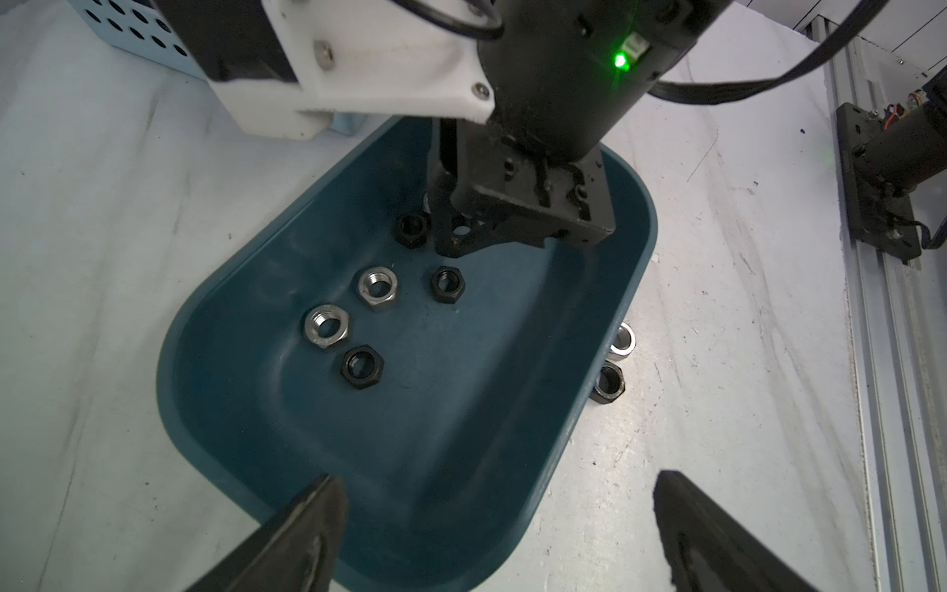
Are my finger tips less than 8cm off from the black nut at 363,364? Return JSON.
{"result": false}

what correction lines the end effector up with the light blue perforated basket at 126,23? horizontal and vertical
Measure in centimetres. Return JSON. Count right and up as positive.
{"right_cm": -23.1, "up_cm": 13.8}

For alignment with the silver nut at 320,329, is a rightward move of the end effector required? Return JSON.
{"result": false}

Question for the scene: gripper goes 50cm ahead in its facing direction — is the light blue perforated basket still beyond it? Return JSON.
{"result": false}

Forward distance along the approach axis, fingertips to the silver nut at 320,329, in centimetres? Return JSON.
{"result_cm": 10.2}

